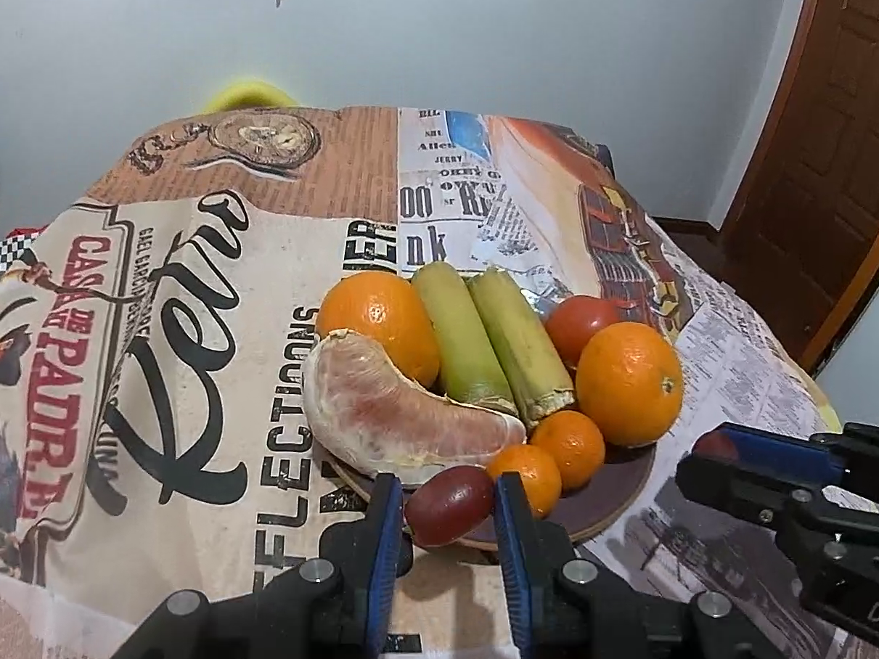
gripper opening for the small dark red fruit near (456,499):
2 cm.
depth to the pomelo segment:
18 cm.
the small dark red fruit near (456,499) length:
3 cm.
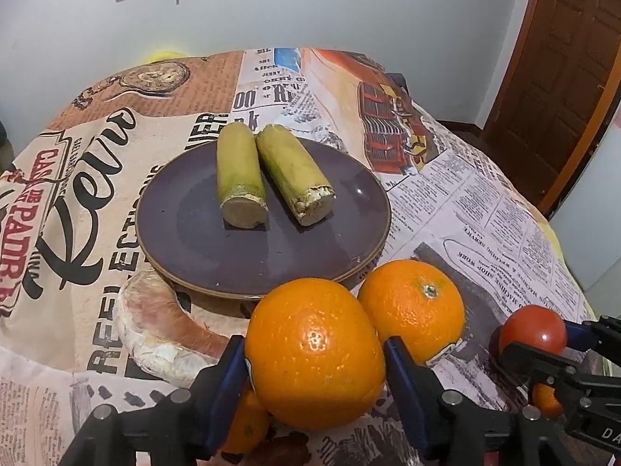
gripper opening for the orange near (313,349):
5 cm.
depth to the dark purple plate:
18 cm.
